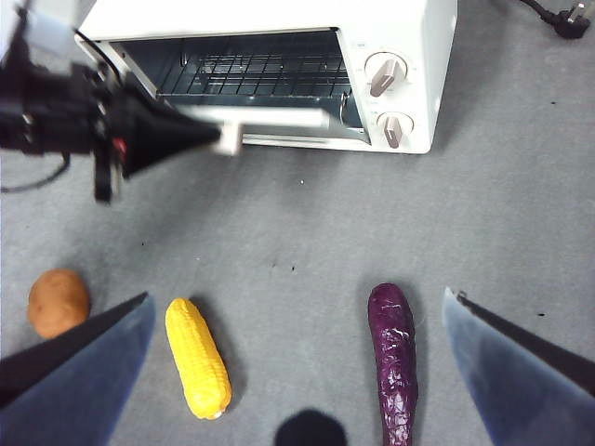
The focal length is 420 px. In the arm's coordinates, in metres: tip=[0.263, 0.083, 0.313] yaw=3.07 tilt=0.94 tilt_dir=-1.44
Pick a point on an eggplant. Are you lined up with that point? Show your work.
Eggplant: at (394, 364)
Spot straight below the gripper: (381, 412)
Gap right in the image: about 0.015 m
Gap up in the image: about 0.036 m
Image right, in the arm's axes = (cos(yaw), sin(yaw)) = (cos(3.07), sin(3.07)) = (-0.997, 0.072)
Image up, in the arm's axes = (-sin(yaw), cos(yaw)) = (-0.072, -0.997)
Move = gap right * image right + gap up * image up = 0.015 * (-0.997, 0.072) + 0.036 * (-0.072, -0.997) = (-0.018, -0.035) m
Goal = tip + move = (0.263, 0.083) + (-0.018, -0.035) = (0.245, 0.048) m
Distance to move = sqrt((-0.018)^2 + (-0.035)^2) = 0.039 m
Lined up (within 0.02 m)? 0.039 >= 0.02, so no
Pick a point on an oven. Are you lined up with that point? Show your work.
Oven: at (410, 55)
Spot straight below the gripper: (381, 412)
Gap right in the image: about 0.058 m
Gap up in the image: about 0.245 m
Image right, in the arm's axes = (cos(yaw), sin(yaw)) = (cos(3.07), sin(3.07)) = (-0.997, 0.072)
Image up, in the arm's axes = (-sin(yaw), cos(yaw)) = (-0.072, -0.997)
Move = gap right * image right + gap up * image up = 0.058 * (-0.997, 0.072) + 0.245 * (-0.072, -0.997) = (-0.075, -0.240) m
Goal = tip + move = (0.263, 0.083) + (-0.075, -0.240) = (0.188, -0.157) m
Distance to move = sqrt((-0.075)^2 + (-0.240)^2) = 0.251 m
Lined up (within 0.02 m)? 0.251 >= 0.02, so no
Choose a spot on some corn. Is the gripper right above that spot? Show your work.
Corn: at (197, 359)
Spot straight below the gripper: (381, 412)
Gap right in the image: about -0.174 m
Gap up in the image: about 0.050 m
Image right, in the arm's axes = (cos(yaw), sin(yaw)) = (cos(3.07), sin(3.07)) = (-0.997, 0.072)
Image up, in the arm's axes = (-sin(yaw), cos(yaw)) = (-0.072, -0.997)
Move = gap right * image right + gap up * image up = -0.174 * (-0.997, 0.072) + 0.050 * (-0.072, -0.997) = (0.170, -0.062) m
Goal = tip + move = (0.263, 0.083) + (0.170, -0.062) = (0.433, 0.021) m
Distance to move = sqrt(0.170^2 + (-0.062)^2) = 0.181 m
Lined up (within 0.02 m)? 0.181 >= 0.02, so no
